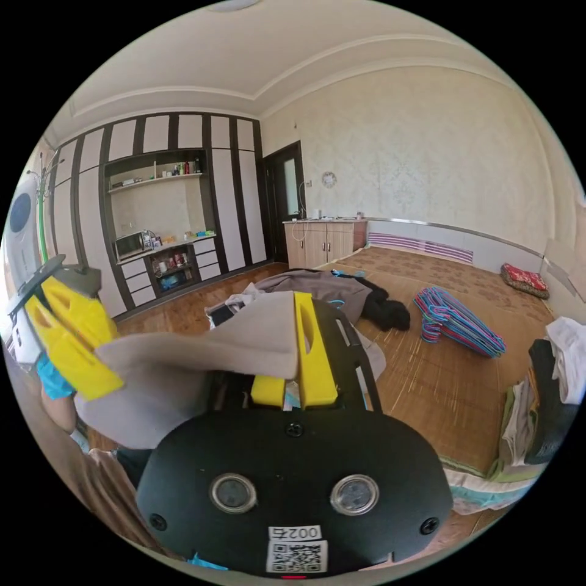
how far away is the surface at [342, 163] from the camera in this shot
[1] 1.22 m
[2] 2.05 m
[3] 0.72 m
[2] 2.05 m
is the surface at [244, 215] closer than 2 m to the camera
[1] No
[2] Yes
[1] No
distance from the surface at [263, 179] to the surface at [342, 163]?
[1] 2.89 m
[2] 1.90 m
[2] 1.90 m
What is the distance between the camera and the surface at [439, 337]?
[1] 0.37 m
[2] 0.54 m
[2] 0.54 m
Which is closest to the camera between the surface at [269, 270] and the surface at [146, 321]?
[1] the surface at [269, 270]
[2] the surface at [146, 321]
[2] the surface at [146, 321]
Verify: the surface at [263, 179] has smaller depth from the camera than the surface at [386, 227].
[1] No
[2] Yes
[1] No
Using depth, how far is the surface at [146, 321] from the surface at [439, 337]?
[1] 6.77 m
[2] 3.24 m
[2] 3.24 m
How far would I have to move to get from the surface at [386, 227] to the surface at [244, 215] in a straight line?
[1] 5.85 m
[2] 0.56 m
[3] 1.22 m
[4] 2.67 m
[4] 2.67 m
